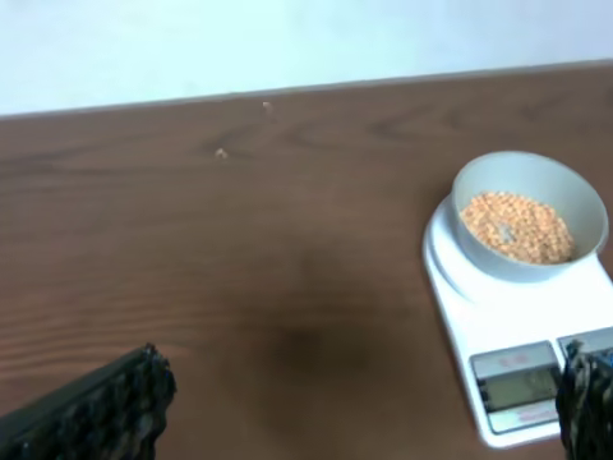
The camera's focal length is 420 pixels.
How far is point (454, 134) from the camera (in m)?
0.51
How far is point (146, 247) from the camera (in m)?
0.39
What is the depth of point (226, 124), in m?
0.50
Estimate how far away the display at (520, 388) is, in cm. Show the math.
Actual size ~ 2.2 cm
Endpoints: (517, 372), (524, 404)
Apparent size = sqrt((524 - 517)**2 + (404 - 372)**2) = 33 px
Depth = focal length * actual size / apparent size = 420 * 2.2 / 33 = 28.0 cm
